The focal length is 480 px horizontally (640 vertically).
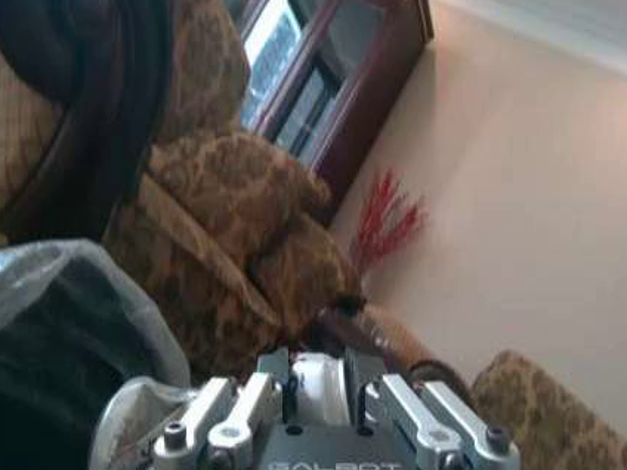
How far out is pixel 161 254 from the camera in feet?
2.60

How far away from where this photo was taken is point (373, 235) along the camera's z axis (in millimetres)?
2712

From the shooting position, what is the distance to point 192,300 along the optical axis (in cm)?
86.9

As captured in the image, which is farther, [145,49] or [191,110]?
[191,110]

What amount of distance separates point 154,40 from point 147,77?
4.3 centimetres

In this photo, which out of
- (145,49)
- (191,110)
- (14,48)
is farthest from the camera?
(191,110)

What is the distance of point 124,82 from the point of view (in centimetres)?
68.5

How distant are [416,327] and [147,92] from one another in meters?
2.03

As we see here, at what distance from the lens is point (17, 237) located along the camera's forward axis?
63.9cm

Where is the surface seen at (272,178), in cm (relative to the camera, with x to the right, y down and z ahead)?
(-11.7, -12.2, 135.1)

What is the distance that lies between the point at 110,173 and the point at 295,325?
64.3cm

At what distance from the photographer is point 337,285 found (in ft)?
4.40

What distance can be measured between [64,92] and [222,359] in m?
0.51

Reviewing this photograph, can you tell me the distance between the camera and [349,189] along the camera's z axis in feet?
9.40

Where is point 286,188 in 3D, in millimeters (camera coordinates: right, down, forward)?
(-80, -101, 1364)

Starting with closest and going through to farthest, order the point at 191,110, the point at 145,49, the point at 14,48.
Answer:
the point at 14,48 < the point at 145,49 < the point at 191,110

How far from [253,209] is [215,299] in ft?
1.31

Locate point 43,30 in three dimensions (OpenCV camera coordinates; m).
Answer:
(-0.334, -0.190, 0.572)

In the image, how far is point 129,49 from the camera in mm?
672

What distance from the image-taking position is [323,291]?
1306 millimetres

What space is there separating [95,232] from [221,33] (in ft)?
3.14
